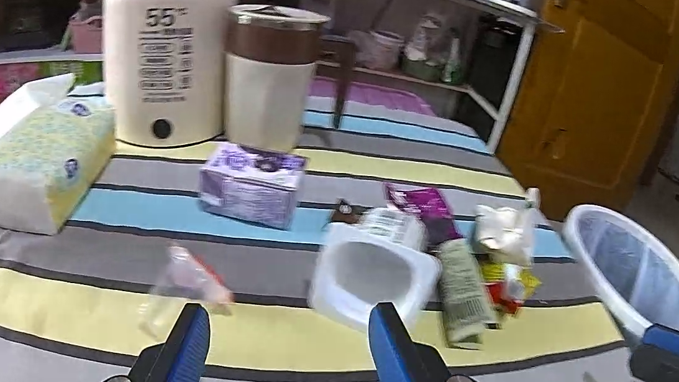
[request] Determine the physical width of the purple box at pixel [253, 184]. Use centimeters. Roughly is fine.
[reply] Around 7 cm.
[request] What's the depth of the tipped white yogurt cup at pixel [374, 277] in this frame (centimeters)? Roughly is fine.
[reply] Around 21 cm.
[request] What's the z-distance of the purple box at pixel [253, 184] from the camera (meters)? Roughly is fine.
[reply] Around 0.27 m.
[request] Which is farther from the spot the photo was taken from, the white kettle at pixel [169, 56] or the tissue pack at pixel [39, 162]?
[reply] The white kettle.
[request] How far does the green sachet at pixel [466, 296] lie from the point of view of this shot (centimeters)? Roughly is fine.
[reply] Around 23 cm.
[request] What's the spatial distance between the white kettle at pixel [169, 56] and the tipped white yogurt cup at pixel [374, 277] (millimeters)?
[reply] Around 259 mm.
